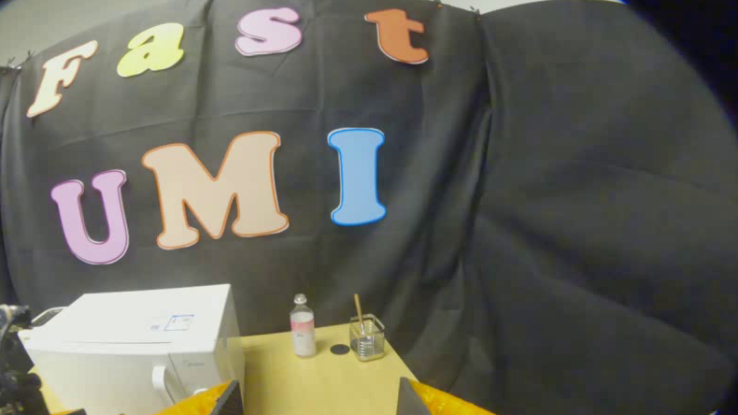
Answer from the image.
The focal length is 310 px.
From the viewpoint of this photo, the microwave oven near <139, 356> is 30 cm away.
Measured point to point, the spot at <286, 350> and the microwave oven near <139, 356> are 47 cm apart.
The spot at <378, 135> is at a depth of 81 cm.
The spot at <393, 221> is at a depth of 86 cm.
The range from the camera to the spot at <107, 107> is 55 cm.
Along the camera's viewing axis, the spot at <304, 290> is 81 cm out.
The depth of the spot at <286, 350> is 71 cm.
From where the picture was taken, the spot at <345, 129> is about 78 cm away.
